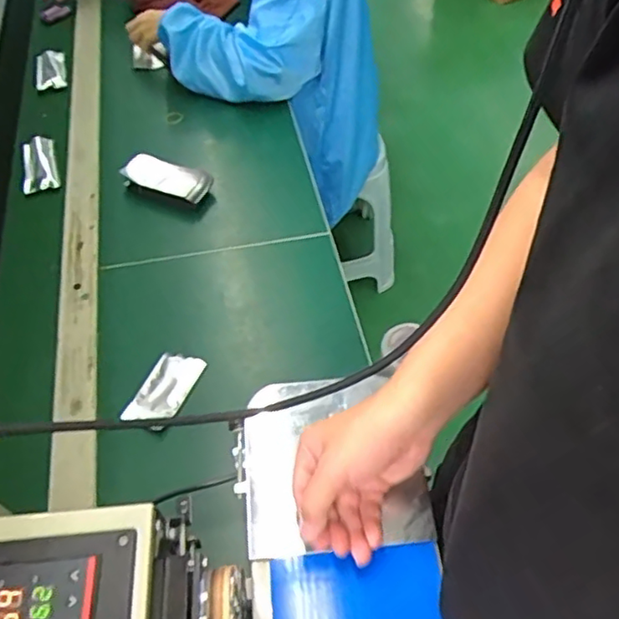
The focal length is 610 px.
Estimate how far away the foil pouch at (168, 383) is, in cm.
76.4
